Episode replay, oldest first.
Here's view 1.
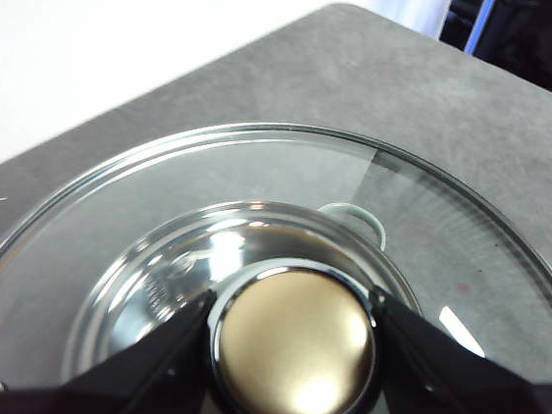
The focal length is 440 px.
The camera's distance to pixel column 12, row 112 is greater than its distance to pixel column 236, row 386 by 18 inches.
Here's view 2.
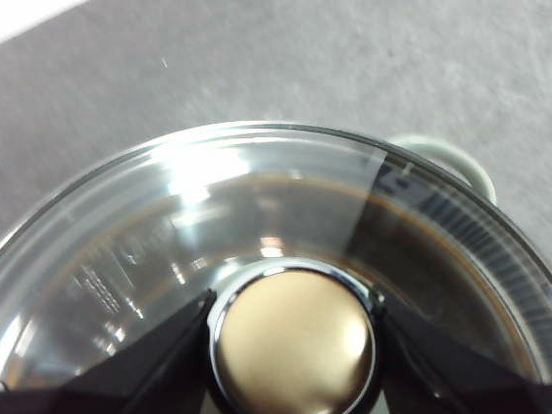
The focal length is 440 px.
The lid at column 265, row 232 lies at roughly 9 inches from the camera.
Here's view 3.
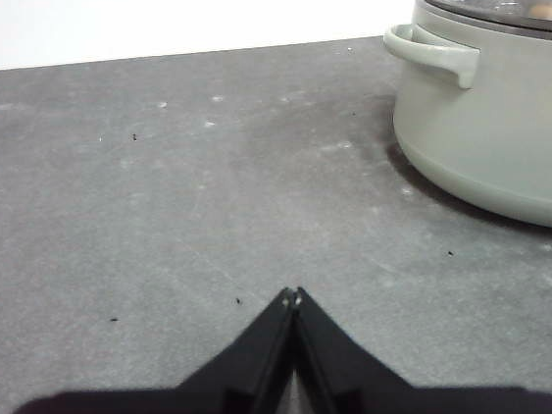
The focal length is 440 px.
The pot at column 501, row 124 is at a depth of 11 inches.
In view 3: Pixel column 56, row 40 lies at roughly 26 inches from the camera.
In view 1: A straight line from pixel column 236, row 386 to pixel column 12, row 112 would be 23 inches long.
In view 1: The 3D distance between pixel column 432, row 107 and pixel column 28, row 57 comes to 22 inches.
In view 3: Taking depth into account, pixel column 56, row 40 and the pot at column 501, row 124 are 25 inches apart.
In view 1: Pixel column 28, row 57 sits 21 inches from the camera.
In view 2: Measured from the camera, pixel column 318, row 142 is 8 inches away.
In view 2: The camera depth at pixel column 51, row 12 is 19 inches.
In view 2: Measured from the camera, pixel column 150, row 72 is 17 inches away.
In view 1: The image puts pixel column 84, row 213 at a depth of 8 inches.
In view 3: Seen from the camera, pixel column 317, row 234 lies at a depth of 13 inches.
